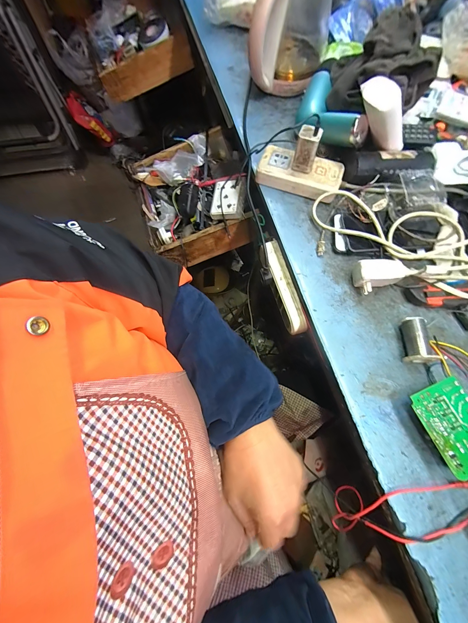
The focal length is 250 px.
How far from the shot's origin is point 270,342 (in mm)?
1146

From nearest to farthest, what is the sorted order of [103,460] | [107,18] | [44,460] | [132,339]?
[44,460], [103,460], [132,339], [107,18]

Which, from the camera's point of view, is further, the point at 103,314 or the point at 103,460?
the point at 103,314

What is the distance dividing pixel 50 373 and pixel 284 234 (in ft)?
1.317

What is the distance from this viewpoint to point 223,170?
2.099 ft

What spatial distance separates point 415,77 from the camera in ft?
1.278

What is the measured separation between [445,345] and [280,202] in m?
0.356

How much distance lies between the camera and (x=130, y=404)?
18.9 centimetres

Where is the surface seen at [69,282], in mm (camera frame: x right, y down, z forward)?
(-111, -19, 174)

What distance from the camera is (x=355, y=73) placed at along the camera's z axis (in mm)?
440

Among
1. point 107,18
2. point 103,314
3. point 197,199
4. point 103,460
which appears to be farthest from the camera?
point 107,18

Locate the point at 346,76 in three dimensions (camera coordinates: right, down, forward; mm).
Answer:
(201, -417, 457)

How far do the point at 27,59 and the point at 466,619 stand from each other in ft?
6.814

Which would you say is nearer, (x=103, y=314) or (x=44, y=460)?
(x=44, y=460)

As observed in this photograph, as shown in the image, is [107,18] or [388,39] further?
[107,18]

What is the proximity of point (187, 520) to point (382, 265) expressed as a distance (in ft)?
1.313

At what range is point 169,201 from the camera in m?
0.671

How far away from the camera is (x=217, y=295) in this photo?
1.134 m

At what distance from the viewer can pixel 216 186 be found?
1.960ft

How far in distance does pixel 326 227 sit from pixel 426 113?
35.8 centimetres

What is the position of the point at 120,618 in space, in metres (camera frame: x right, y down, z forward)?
(-0.068, 0.184, 0.150)

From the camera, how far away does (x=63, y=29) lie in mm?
1355

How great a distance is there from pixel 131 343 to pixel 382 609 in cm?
49.2
